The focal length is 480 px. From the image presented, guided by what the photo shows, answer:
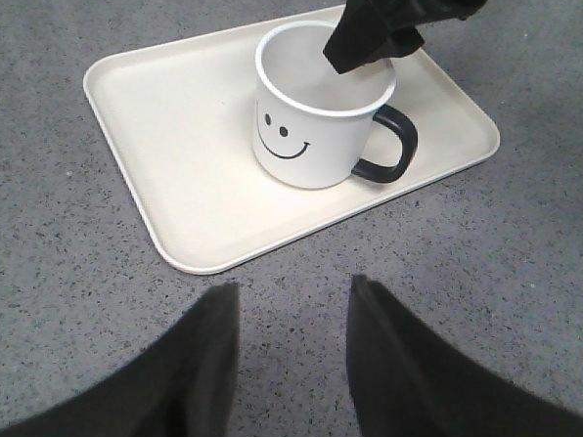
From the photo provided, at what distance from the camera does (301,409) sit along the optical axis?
0.281 metres

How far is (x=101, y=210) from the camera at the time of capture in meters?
0.332

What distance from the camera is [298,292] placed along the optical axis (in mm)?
320

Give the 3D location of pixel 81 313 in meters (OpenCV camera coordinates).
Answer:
(-0.126, 0.057, 0.293)

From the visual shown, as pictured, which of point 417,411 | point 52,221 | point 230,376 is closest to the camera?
point 417,411

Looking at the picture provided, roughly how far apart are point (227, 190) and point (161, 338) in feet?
0.877

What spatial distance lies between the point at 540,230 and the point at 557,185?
5.6cm

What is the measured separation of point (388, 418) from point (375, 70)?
0.286m

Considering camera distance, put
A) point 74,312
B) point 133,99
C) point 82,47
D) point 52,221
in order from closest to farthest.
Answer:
point 74,312
point 52,221
point 133,99
point 82,47

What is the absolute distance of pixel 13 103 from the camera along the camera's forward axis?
373mm

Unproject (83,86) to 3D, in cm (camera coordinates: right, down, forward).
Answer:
(-16.1, -10.2, 37.2)

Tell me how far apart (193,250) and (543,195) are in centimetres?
28.7

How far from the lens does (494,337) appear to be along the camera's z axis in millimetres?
322

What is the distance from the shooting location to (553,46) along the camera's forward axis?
0.518 meters

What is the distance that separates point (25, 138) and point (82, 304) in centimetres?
14.5

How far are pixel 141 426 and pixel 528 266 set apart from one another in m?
0.352

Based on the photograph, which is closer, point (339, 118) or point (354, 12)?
point (354, 12)

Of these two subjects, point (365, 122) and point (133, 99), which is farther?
point (133, 99)

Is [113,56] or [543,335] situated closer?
[543,335]

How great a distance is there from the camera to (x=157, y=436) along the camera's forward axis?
0.218ft

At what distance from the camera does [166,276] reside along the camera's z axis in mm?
313

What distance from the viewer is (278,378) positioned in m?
0.288

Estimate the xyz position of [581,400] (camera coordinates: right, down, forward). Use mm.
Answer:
(183, 114, 307)
